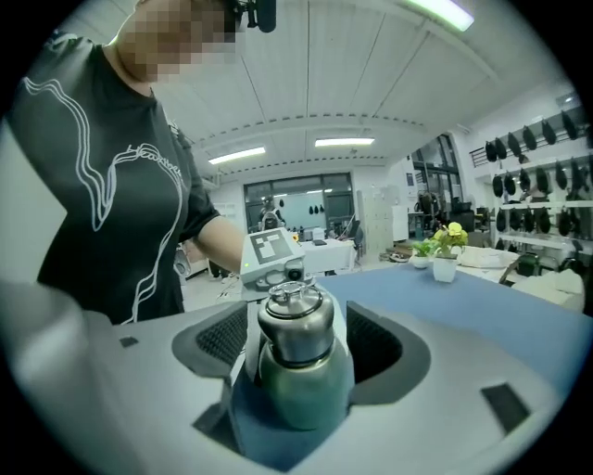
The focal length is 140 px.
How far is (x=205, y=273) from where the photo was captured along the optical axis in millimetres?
3369

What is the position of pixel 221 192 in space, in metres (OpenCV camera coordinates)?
(-2.346, -1.342, 4.062)

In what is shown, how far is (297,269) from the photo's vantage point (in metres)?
0.17

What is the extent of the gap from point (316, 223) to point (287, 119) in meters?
2.91

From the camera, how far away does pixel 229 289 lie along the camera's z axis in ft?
7.58

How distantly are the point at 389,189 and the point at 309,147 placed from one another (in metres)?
2.48

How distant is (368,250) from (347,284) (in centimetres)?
365.3

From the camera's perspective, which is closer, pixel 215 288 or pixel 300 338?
pixel 300 338

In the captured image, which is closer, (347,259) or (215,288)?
(347,259)

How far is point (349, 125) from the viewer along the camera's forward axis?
199.4cm

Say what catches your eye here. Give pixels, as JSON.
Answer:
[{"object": "steel lid", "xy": [297, 325]}]

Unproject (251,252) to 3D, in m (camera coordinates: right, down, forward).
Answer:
(-0.058, 0.024, 0.179)

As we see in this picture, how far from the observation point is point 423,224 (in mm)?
3654

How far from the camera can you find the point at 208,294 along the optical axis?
83.95 inches

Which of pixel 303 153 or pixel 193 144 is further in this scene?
pixel 303 153

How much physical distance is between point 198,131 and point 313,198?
3.36m

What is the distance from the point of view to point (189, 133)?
5.845 feet

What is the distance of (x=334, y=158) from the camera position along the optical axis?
372.5 cm
